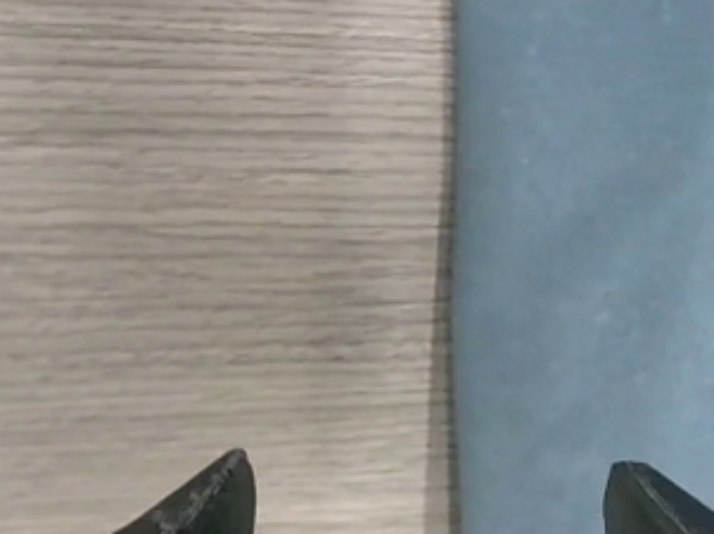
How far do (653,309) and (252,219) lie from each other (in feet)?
0.310

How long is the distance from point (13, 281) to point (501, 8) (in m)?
0.116

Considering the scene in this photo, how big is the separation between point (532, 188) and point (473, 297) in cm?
2.8

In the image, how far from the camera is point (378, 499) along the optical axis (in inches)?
8.54

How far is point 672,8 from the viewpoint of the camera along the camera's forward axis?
20.3 cm

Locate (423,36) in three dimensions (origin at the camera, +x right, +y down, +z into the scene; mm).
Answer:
(14, -48, 201)

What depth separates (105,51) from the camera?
0.196 metres

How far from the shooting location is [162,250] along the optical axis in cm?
20.3

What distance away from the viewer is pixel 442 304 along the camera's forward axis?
21.1 centimetres

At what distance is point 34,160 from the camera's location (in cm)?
19.8

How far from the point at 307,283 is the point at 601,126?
0.074 m

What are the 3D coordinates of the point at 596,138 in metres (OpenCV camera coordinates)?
(0.053, -0.028, 0.207)

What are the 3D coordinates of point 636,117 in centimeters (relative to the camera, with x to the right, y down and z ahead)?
(6.3, -3.3, 20.7)

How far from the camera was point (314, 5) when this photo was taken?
0.198 meters

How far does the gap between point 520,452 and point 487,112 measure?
0.257 feet

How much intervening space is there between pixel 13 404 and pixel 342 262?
77mm

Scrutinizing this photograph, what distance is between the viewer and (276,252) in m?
0.205

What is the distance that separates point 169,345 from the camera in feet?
0.677
